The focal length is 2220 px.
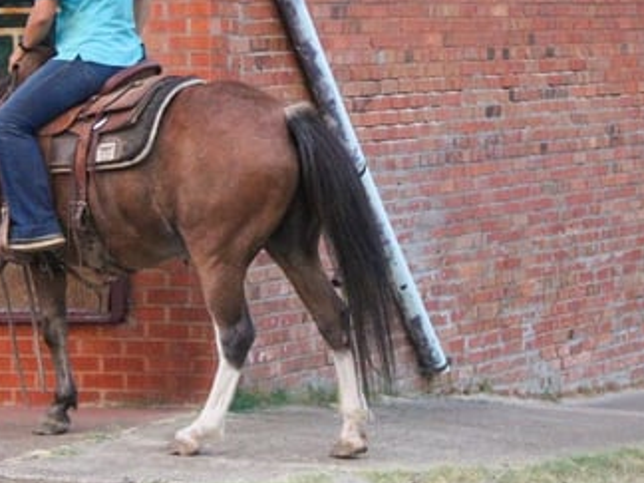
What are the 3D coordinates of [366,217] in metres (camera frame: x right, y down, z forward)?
(0.18, -0.10, 9.19)

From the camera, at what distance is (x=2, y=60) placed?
11.1m

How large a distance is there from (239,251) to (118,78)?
992mm

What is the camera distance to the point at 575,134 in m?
13.9

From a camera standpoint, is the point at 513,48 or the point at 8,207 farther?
the point at 513,48

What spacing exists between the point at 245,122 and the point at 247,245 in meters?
0.52

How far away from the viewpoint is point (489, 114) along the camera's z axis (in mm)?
13054

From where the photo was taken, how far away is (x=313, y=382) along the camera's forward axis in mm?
11502

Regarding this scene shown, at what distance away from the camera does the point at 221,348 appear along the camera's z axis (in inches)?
368

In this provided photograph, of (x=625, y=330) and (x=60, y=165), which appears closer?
(x=60, y=165)

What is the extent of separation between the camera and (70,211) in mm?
9675

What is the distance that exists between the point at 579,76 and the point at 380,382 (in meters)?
3.30

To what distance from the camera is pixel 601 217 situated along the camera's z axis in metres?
14.1

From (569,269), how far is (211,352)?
371 cm

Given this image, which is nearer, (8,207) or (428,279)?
(8,207)

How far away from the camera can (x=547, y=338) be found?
1361 centimetres

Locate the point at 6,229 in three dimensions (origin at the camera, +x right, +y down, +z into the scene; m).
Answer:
(-1.39, -0.05, 9.70)

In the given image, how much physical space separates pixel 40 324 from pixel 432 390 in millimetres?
2895

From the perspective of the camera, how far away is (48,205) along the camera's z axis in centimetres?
964

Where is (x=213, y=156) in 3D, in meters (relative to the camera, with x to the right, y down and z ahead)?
(-0.45, -0.36, 9.26)

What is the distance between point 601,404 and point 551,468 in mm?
3624
